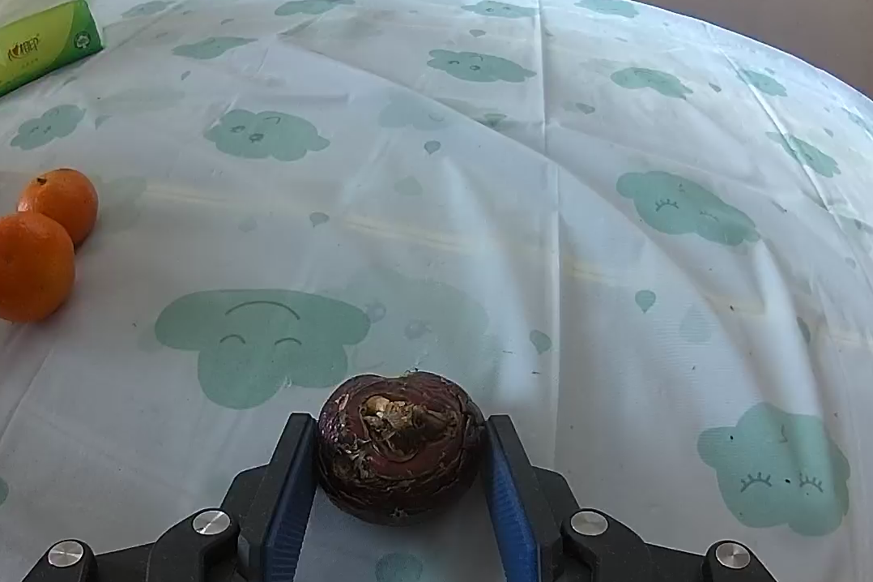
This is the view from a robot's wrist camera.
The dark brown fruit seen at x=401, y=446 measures 38 mm across.
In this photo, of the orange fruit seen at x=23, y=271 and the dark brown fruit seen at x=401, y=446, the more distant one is the orange fruit.
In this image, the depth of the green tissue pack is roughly 282 mm.
